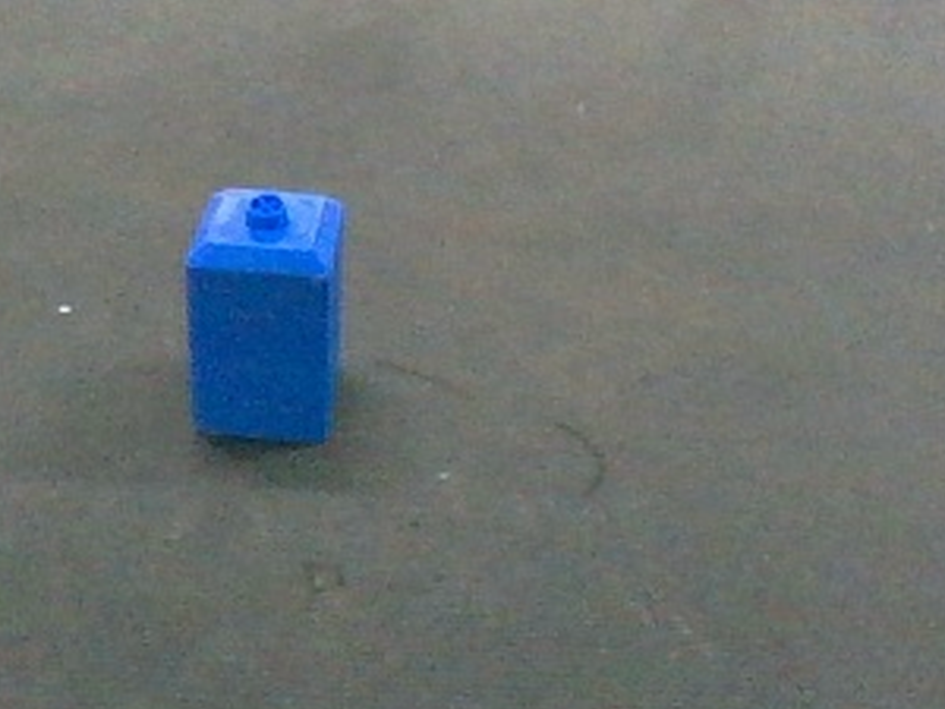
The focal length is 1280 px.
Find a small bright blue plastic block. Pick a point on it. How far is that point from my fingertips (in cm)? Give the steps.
Where the fingertips would meet: at (501, 516), depth ≈ 10.0 cm
Small bright blue plastic block: at (263, 269), depth ≈ 39.1 cm
Ahead = object depth - fingertip depth = 39.1 - 10.0 = 29.1 cm
Right of the fingertips ≈ -4.8 cm
Down from the fingertips ≈ -1.0 cm
Distance = √(ahead² + right² + down²) = √(29.1² + (-4.8)² + (-1.0)²) = 29.5 cm
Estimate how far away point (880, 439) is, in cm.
44.1
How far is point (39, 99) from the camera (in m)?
0.66
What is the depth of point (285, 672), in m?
0.35
